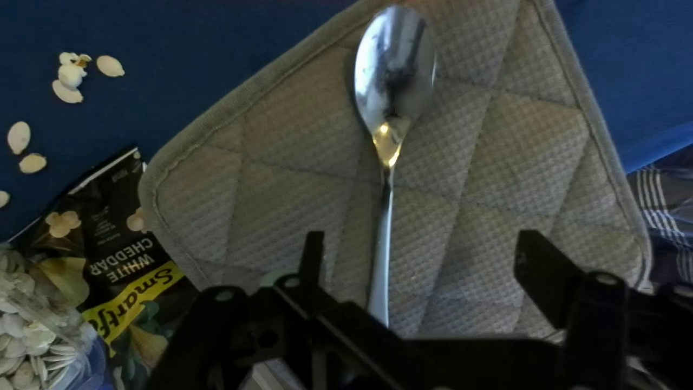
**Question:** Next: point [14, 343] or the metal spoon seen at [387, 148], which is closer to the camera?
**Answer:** the metal spoon seen at [387, 148]

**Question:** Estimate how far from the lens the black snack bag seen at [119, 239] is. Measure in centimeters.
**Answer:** 28.0cm

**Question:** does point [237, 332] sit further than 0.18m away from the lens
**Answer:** no

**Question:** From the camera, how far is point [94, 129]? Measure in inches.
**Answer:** 11.3in

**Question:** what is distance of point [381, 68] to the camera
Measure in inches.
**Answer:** 6.8in

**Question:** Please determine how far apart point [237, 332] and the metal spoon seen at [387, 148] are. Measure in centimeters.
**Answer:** 11.0cm

